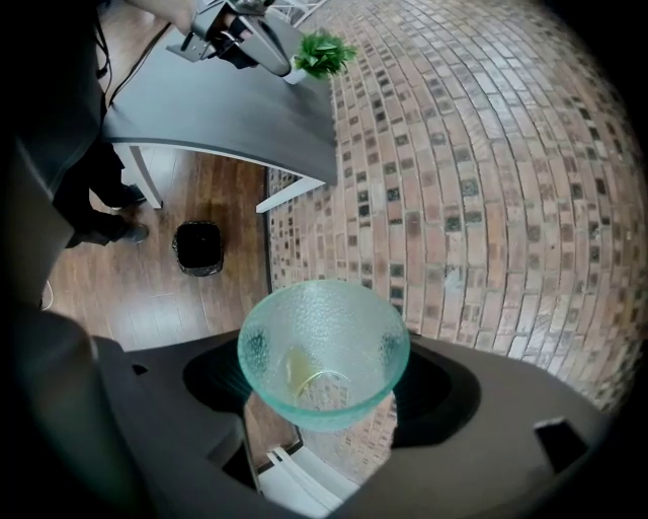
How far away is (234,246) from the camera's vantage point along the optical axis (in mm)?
994

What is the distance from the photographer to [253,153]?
0.374m

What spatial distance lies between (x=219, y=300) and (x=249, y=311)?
0.805ft

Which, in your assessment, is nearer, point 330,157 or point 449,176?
point 449,176

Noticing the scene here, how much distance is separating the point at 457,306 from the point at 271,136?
77.9 cm

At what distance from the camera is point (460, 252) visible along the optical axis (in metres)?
0.352

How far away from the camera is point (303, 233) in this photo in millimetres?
825

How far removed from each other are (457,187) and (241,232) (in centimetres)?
120.1

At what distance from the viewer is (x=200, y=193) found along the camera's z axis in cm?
81.3

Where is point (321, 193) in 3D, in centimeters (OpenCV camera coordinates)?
(-1.5, -30.1, 70.6)

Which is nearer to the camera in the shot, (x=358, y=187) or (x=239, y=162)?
(x=358, y=187)

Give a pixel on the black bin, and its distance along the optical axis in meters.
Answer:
[199,246], 0.742 meters

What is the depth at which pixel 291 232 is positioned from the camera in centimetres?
90.4

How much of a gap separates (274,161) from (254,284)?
36.46 inches

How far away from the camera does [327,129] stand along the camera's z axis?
0.583 meters

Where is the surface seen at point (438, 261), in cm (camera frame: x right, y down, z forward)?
(34.3, 1.6, 39.7)

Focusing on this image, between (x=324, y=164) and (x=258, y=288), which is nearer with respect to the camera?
(x=324, y=164)

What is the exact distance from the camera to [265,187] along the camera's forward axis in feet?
3.641

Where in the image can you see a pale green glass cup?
(322, 336)
